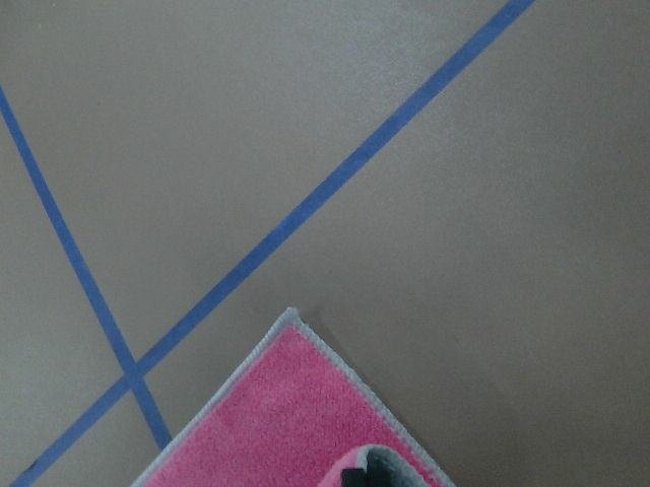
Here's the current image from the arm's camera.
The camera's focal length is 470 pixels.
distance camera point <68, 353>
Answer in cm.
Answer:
30.3 cm
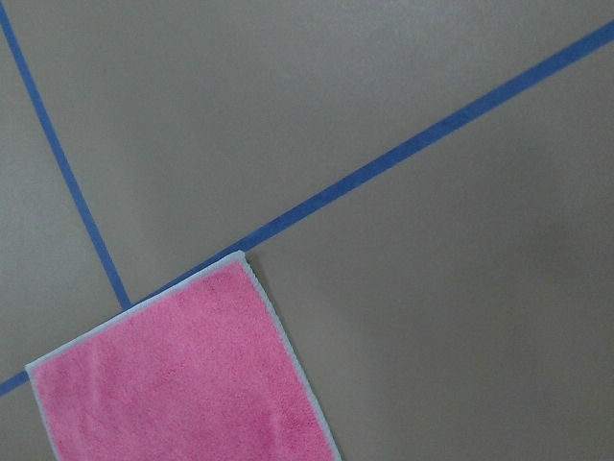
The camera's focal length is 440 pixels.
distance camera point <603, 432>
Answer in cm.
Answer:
25.0 cm
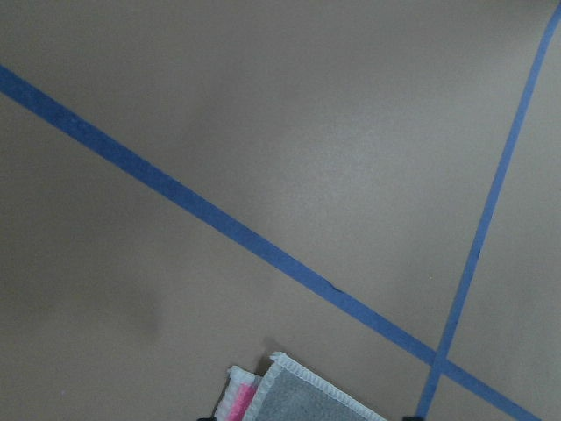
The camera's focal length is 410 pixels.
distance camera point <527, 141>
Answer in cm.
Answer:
33.5 cm
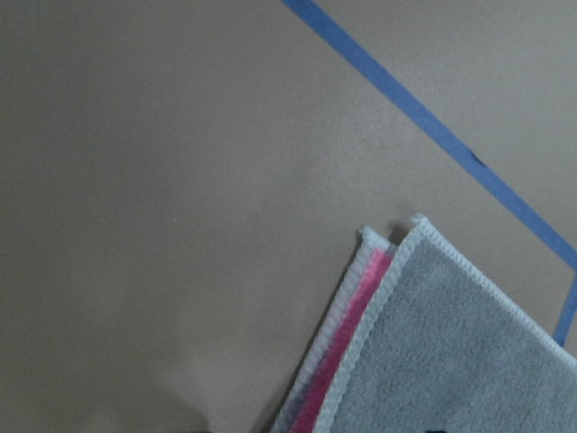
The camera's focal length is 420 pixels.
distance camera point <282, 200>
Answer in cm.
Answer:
16.2 cm
